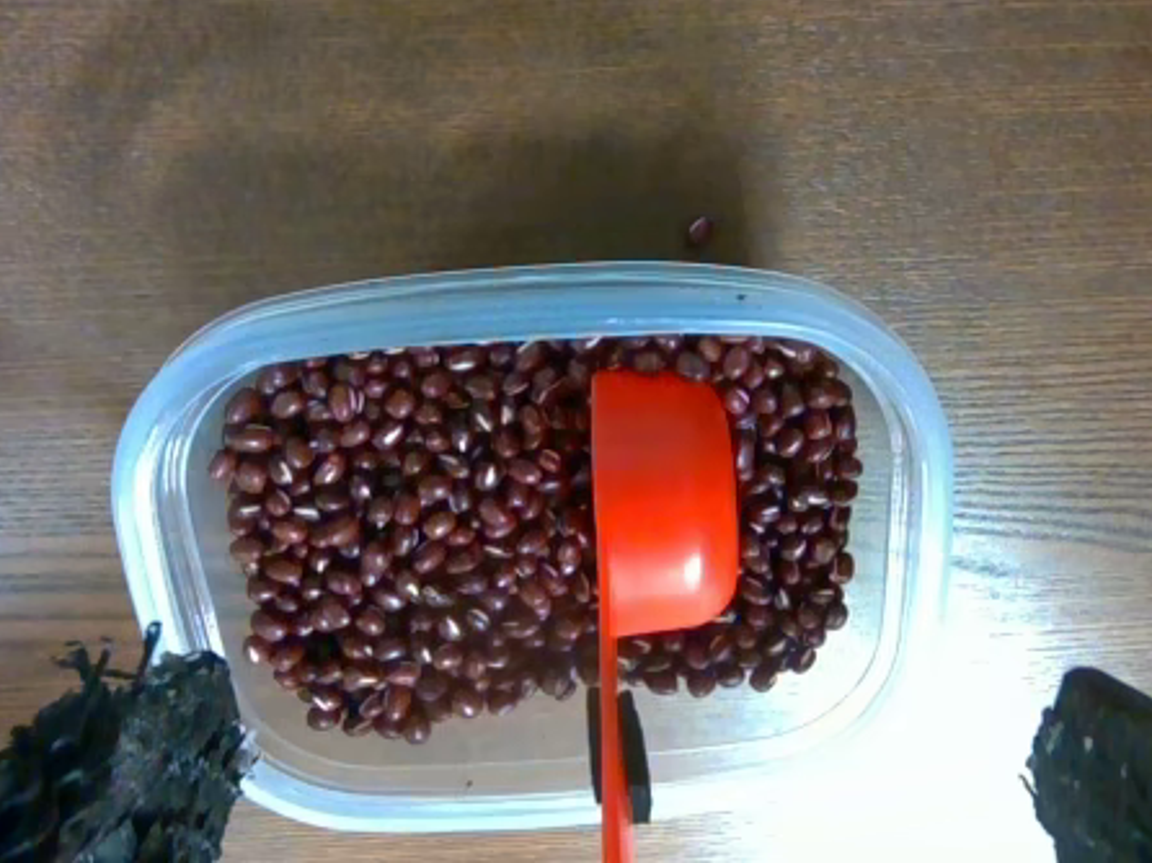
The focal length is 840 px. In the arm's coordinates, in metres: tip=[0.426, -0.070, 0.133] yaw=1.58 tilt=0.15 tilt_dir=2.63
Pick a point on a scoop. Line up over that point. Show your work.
Scoop: pixel (662, 445)
Going straight down, the gripper lands at: (623, 455)
Offset right in the image ≈ 0.008 m
Offset up in the image ≈ 0.001 m
Image right, in the arm's axes = (cos(yaw), sin(yaw)) = (cos(1.58), sin(1.58)) = (-0.009, 1.000)
Image up, in the arm's axes = (-sin(yaw), cos(yaw)) = (-1.000, -0.009)
Move = offset right × image right + offset up × image up = 0.008 × (-0.009, 1.000) + 0.001 × (-1.000, -0.009) = (-0.001, 0.008) m
New position = tip + move = (0.426, -0.070) + (-0.001, 0.008) = (0.425, -0.062) m
Distance to move = √((-0.001)² + 0.008²) = 0.008 m
Lined up before moving (within 0.02 m)? 0.008 < 0.02, so yes
